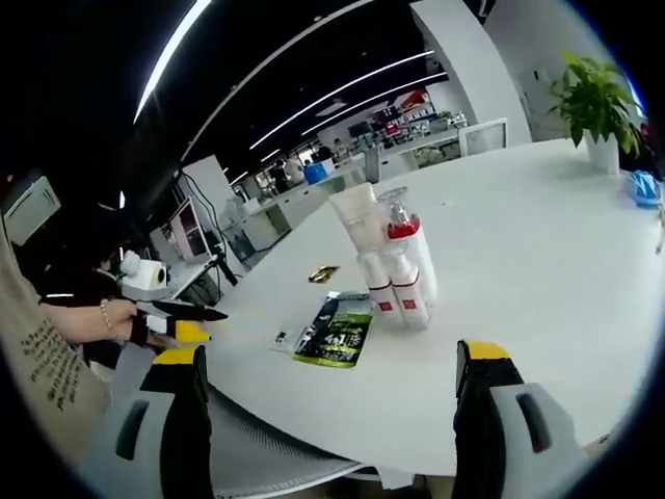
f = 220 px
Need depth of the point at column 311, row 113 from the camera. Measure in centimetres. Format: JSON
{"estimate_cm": 484.7}

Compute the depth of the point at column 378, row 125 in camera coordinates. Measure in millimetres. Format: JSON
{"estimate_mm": 4579}

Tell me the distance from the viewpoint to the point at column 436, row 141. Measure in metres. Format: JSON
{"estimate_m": 2.029}

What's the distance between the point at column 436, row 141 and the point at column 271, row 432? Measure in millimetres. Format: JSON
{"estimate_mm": 2652}

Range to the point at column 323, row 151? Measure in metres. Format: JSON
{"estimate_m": 5.224}

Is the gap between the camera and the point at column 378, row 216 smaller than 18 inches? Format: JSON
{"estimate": true}

